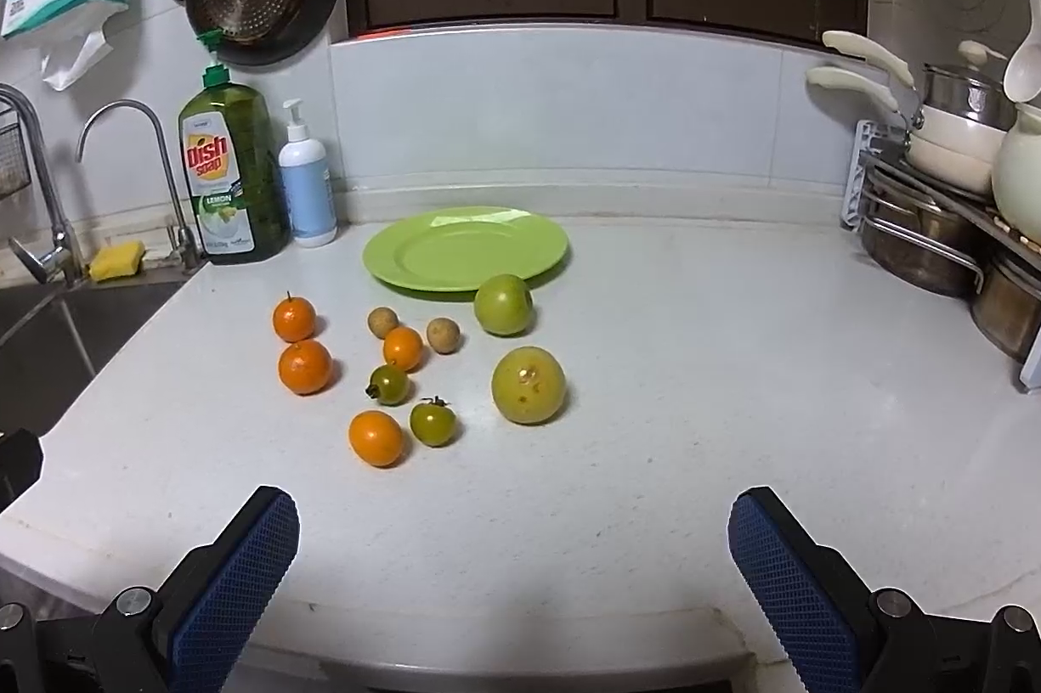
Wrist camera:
With the small orange @ 403,347 as the destination, does the green plate @ 466,256 travel closer to the camera or farther from the camera? -> Closer.
Does the green apple measure narrower than 0.06 metres? (yes/no) -> Yes.
If someone dragged the green plate @ 466,256 to the spotted yellow-green fruit @ 528,385, would that drag bring the object closer to the camera or farther from it? -> Closer.
Work out the camera-relative left/right, up/down and forward/back move that takes the small orange @ 403,347 to the spot where the green apple @ 503,305 is. -> 0.075 metres to the right; 0.033 metres up; 0.028 metres forward.
When the green plate @ 466,256 is moved to the spotted yellow-green fruit @ 528,385, is the motion up or down in the image? -> Down.
